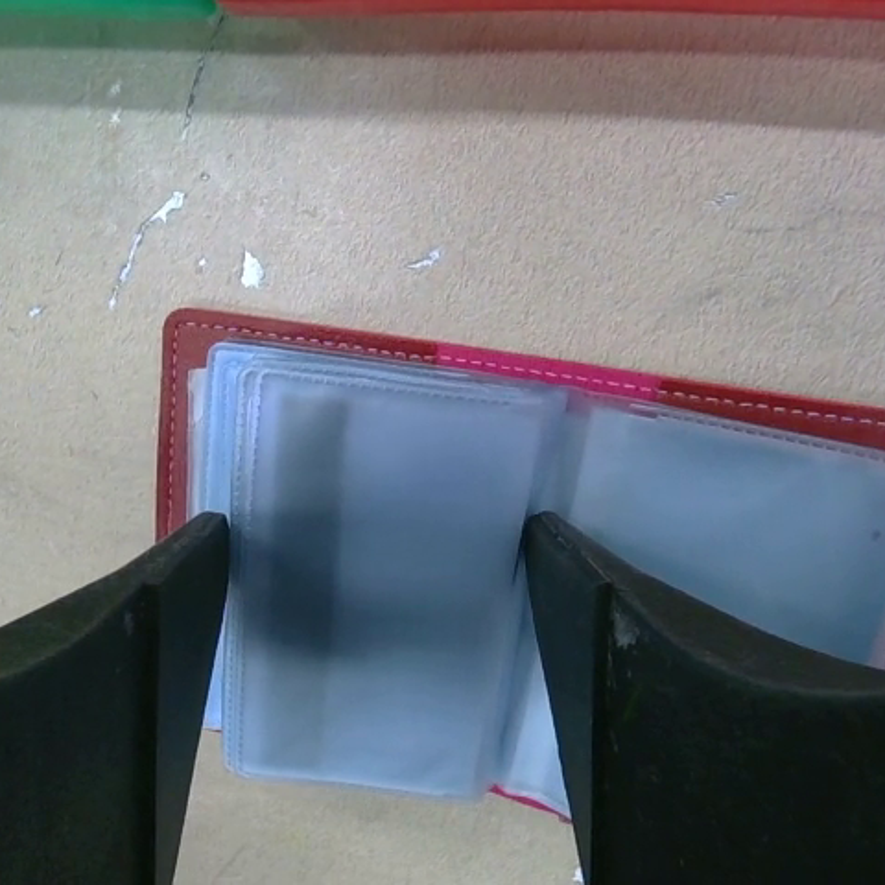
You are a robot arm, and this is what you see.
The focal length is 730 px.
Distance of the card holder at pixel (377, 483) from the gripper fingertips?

17 millimetres.

